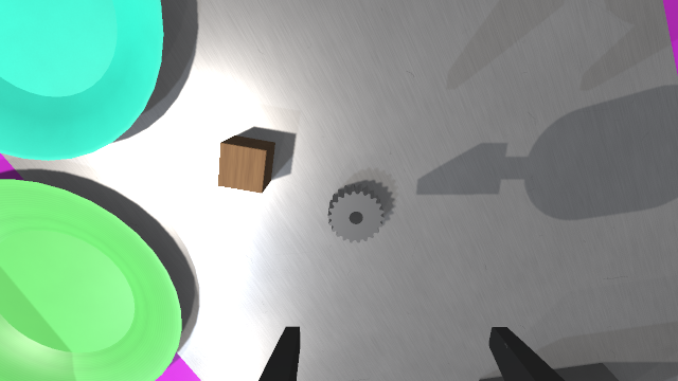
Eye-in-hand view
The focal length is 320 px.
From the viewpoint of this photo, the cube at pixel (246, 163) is 20.4 cm away.
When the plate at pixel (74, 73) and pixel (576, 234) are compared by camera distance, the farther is pixel (576, 234).
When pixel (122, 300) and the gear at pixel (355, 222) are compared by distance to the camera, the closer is the gear at pixel (355, 222).
